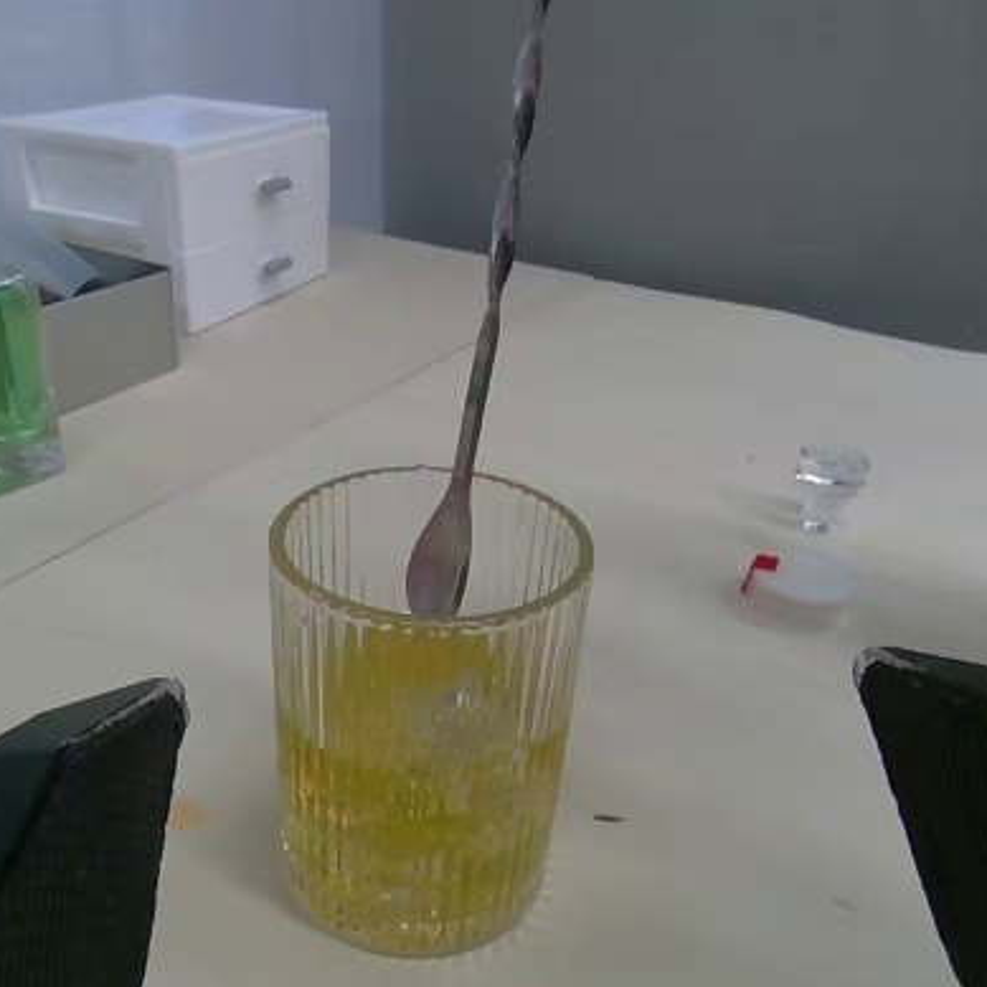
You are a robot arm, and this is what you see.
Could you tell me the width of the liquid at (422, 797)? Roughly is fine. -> 6 centimeters
